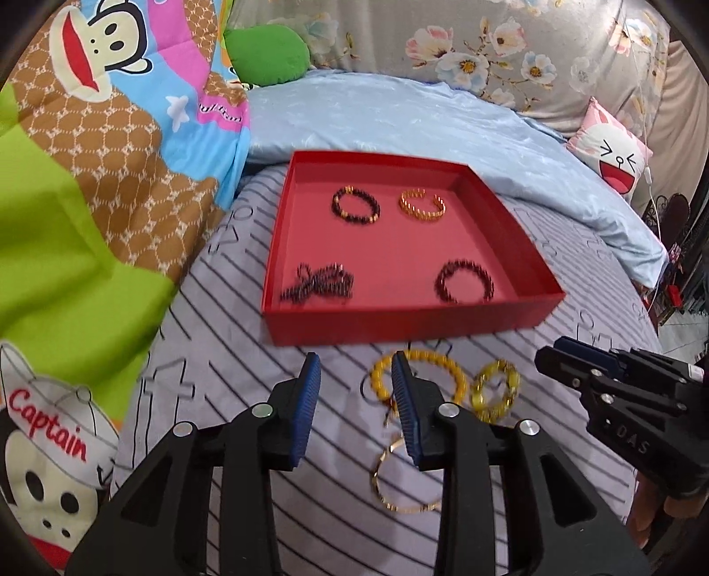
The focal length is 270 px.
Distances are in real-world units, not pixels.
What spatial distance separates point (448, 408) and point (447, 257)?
22.2 cm

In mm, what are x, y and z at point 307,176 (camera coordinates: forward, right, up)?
(334, -61, 147)

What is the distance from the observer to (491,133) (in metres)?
0.553

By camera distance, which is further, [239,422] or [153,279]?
[153,279]

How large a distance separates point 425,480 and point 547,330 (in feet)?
0.626

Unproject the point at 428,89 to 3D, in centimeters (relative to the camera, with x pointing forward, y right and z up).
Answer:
(77.9, 27.0, 72.8)

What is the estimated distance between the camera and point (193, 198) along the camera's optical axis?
0.854 feet

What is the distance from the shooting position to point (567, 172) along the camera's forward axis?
526mm

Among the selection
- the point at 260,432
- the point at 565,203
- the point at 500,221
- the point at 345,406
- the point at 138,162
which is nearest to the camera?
the point at 260,432

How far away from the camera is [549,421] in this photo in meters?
0.166

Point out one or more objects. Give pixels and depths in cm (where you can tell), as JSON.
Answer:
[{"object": "light blue blanket", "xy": [399, 115], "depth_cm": 50.0}, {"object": "yellow bead bracelet", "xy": [457, 375]}, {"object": "cartoon monkey quilt", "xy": [89, 177]}, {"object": "pink bunny pillow", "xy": [616, 155]}, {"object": "smaller yellow-green bracelet", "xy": [496, 390]}, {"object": "green cushion", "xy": [266, 53]}]

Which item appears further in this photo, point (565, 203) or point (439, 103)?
point (439, 103)

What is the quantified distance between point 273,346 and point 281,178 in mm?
251

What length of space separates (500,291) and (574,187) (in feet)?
1.605

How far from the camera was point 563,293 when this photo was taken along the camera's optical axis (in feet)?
0.615

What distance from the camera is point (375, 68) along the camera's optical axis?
2.696ft

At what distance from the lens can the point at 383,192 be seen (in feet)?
1.130

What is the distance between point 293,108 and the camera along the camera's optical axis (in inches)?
18.49
